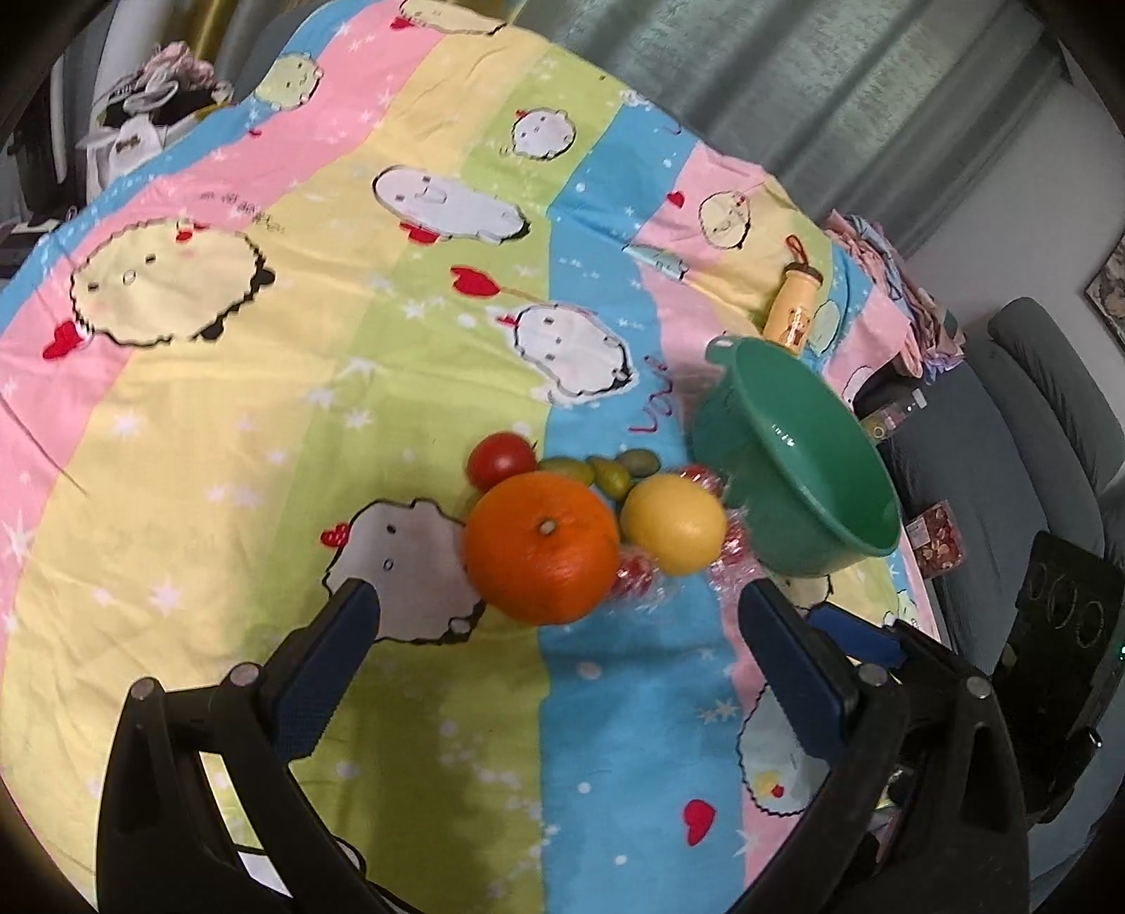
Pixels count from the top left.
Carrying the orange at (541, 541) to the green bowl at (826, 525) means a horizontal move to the right in the frame.
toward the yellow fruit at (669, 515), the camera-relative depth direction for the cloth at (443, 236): closer
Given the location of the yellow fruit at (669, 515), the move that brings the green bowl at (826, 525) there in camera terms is 10.2 centimetres to the left, 1.1 centimetres up and 0.8 centimetres back.
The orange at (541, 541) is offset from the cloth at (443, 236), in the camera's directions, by 9.4 centimetres to the right, 21.9 centimetres down and 16.6 centimetres back.
